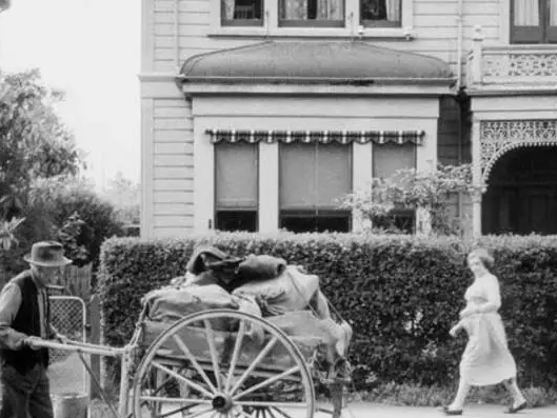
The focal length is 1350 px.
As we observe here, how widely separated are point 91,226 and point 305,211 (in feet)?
28.6

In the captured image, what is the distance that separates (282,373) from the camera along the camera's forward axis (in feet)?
31.4

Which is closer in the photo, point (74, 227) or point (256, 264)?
point (256, 264)

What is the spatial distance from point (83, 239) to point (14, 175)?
311 inches

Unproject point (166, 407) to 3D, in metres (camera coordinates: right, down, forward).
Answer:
(-1.21, 2.17, 14.65)

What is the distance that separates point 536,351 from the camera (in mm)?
15580

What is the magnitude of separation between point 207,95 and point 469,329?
7751mm

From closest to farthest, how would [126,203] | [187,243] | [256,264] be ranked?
[256,264]
[187,243]
[126,203]

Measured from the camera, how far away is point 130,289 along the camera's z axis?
15444 millimetres

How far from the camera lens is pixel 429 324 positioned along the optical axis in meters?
15.7

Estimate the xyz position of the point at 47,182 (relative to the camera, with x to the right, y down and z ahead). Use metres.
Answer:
(-3.68, -0.42, 21.51)

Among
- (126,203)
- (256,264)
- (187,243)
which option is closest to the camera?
(256,264)

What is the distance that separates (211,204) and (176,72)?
7.56ft

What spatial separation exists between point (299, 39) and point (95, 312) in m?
8.02

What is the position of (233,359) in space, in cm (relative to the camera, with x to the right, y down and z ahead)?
(-32, 107, 961)

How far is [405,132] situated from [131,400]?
12.0m

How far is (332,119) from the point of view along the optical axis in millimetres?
21285

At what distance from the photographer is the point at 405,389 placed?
609 inches

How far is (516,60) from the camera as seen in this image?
2126 centimetres

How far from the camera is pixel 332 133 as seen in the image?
2127cm

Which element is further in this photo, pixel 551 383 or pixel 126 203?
pixel 126 203

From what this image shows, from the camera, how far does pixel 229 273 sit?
10201 millimetres

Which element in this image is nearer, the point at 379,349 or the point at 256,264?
the point at 256,264
